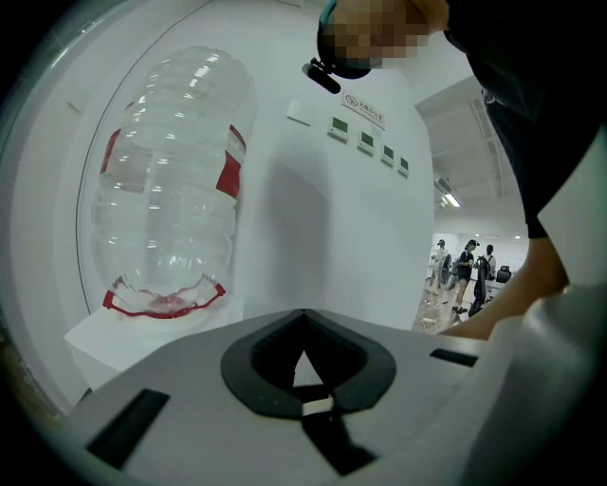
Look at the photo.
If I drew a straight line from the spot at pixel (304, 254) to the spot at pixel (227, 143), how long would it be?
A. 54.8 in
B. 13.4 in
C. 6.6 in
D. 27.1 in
B
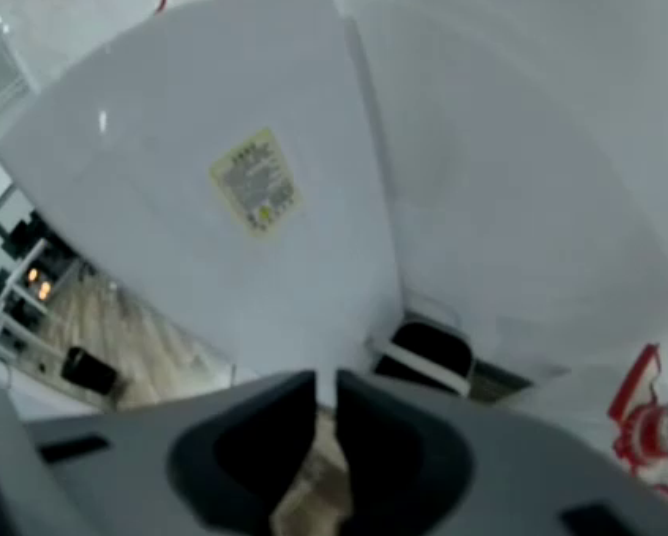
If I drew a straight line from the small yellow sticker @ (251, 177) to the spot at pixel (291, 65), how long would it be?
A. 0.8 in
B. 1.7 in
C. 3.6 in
C
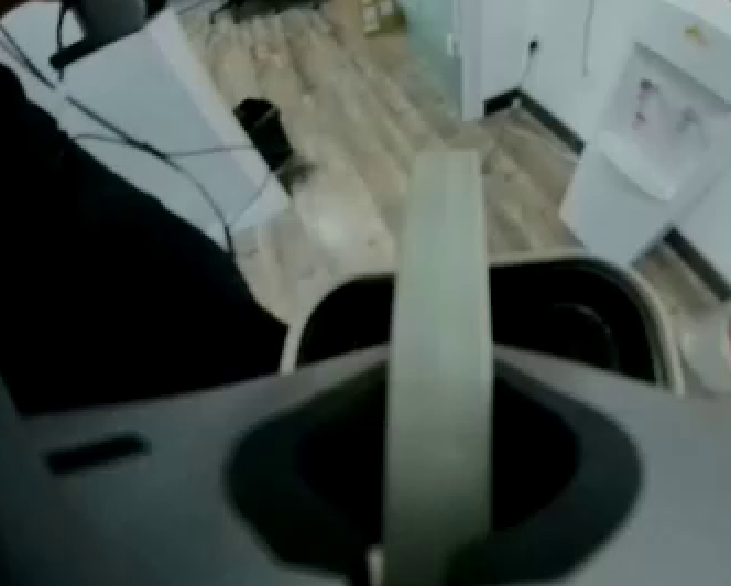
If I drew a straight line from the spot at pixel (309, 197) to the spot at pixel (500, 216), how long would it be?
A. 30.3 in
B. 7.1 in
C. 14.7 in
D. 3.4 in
A
